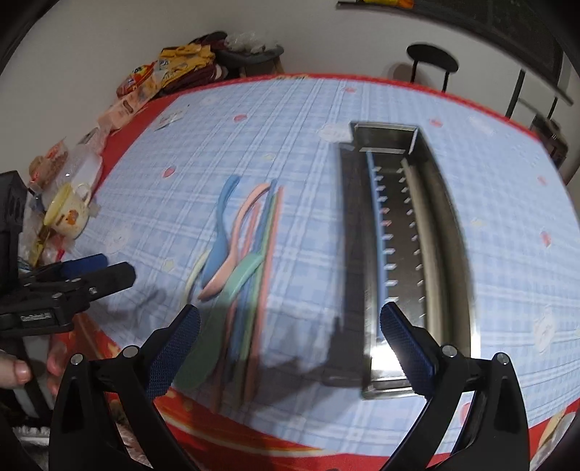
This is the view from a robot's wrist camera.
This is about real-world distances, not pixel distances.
Prompt: Quick check: how far is pixel (436, 228) from pixel (365, 93)? Tell me briefly.
Response: approx 0.322 m

Prompt: Quick check: how far is pixel (289, 143) from pixel (186, 253)? Tell me briefly.
Response: approx 0.204 m

Prompt: Quick check: how far is pixel (166, 351) from pixel (314, 266)? Tell me briefly.
Response: approx 0.158 m

Prompt: Say the depth of pixel (436, 228). Tell me briefly.
Response: 0.198 m.

Prompt: From where this photo was taken, how far away is pixel (289, 143)? Tell me briefly.
Response: Somewhere near 0.300 m.

Prompt: Between pixel (365, 93) and pixel (314, 266), what's closest to the camera? Answer in a sentence.
Response: Pixel (314, 266) is closer to the camera.

Prompt: In this picture, how far from the camera is pixel (427, 277)? Tell me briefly.
Response: Roughly 0.181 m from the viewpoint.

